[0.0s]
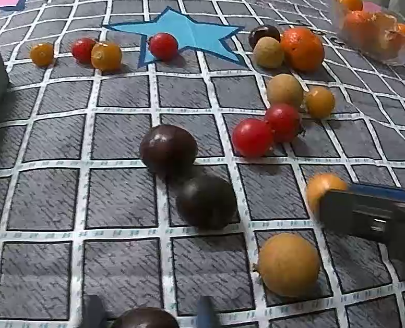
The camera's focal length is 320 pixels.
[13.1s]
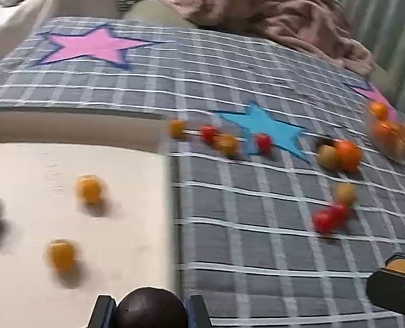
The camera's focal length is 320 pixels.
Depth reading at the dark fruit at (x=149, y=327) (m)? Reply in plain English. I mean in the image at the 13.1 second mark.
The camera's distance to the dark fruit at (x=149, y=327) comes out to 0.096 m.
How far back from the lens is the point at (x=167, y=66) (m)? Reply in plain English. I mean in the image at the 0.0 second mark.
The point at (x=167, y=66) is at a depth of 0.238 m.
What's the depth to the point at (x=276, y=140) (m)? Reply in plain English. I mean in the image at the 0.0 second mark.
The point at (x=276, y=140) appears at a camera distance of 0.189 m.
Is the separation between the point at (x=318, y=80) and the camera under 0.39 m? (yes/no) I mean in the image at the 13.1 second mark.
no
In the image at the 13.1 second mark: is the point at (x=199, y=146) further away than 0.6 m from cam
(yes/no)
no
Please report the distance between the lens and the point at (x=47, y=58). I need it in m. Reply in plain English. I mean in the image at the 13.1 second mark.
The point at (x=47, y=58) lies at roughly 0.449 m from the camera.
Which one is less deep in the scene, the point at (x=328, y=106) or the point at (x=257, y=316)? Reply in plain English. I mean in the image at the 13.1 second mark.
Measured from the camera, the closer of the point at (x=328, y=106) and the point at (x=257, y=316) is the point at (x=257, y=316).
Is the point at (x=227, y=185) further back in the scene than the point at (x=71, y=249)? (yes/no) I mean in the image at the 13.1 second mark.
yes
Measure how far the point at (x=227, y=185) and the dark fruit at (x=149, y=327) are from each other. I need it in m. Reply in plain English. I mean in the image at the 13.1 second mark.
Between the point at (x=227, y=185) and the dark fruit at (x=149, y=327), the distance is 0.212 m.
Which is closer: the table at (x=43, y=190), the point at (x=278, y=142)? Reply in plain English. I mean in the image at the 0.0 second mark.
Checking the table at (x=43, y=190) against the point at (x=278, y=142), the one with less depth is the table at (x=43, y=190).
